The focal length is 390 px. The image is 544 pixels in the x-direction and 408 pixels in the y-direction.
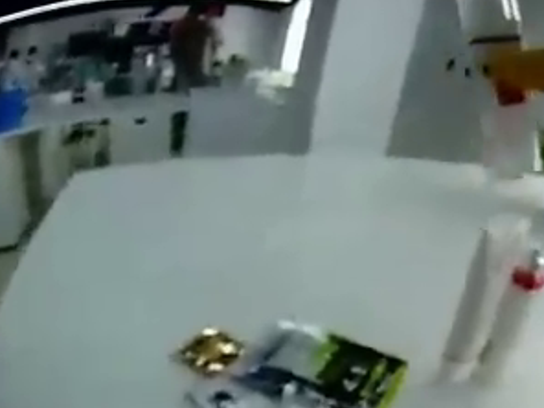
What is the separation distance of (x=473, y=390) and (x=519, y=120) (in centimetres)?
29.6

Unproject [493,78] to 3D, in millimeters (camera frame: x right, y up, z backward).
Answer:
(104, 70, -170)

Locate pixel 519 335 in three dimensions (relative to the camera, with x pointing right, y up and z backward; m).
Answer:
(0.249, -0.130, -0.322)

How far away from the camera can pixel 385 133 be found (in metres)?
3.10

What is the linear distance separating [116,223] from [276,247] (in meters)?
0.32

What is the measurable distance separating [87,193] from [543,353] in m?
0.96

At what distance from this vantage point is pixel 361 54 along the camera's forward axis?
8.934 ft

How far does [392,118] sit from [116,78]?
9.548ft

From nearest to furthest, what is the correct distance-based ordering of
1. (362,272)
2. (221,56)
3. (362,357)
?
1. (362,357)
2. (362,272)
3. (221,56)

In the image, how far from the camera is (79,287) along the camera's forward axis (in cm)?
51.0

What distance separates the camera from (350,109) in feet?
9.51

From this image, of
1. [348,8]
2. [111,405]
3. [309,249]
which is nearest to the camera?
[111,405]

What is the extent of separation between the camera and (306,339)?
41.1cm

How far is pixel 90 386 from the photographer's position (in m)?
0.34

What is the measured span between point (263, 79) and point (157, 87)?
1.17 metres

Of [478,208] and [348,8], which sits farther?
[348,8]

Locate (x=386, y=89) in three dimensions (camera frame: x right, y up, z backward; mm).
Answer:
(834, 933, -2925)

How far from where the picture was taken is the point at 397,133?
11.473 ft

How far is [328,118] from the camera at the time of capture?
2.88m

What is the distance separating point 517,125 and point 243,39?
15.499 ft

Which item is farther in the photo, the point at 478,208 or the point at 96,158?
the point at 96,158

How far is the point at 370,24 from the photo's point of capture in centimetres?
262.8

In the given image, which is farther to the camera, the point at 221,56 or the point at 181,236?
the point at 221,56
